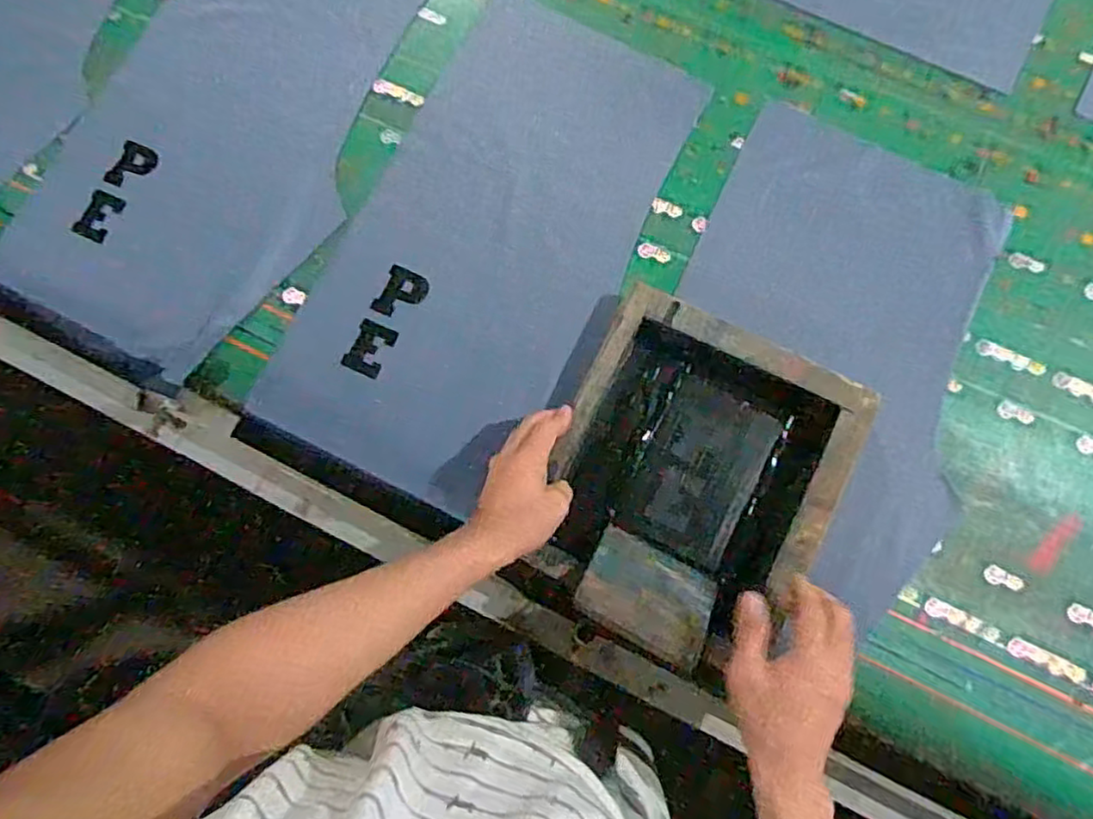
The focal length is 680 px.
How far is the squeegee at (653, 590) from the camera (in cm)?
56.7
